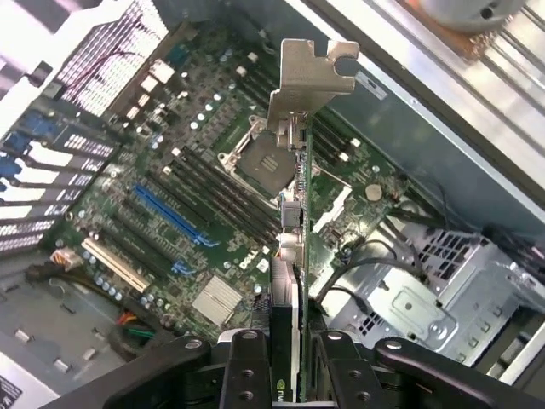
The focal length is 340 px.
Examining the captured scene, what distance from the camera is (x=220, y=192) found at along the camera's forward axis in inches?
15.04

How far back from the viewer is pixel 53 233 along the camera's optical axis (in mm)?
379

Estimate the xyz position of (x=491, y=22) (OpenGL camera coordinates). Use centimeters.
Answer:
(25.5, 21.6, -38.5)

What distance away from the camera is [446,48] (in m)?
0.41

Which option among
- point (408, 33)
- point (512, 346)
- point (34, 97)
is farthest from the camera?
point (408, 33)

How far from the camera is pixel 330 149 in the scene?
384 millimetres

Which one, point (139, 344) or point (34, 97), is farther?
point (139, 344)

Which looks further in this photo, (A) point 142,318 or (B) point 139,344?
(A) point 142,318

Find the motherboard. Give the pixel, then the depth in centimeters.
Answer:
(205, 162), 37.9 centimeters

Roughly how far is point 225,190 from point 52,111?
17.9 centimetres

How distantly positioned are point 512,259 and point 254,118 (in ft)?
0.97

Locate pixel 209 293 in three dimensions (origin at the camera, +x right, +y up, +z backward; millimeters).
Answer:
(-70, -96, -379)

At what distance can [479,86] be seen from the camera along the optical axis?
410mm

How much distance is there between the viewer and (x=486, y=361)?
12.42 inches

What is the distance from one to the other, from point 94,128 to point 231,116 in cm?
14.0

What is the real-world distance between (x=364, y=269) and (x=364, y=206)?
0.08 metres

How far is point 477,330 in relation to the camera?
31.7 cm

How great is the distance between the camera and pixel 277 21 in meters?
0.29
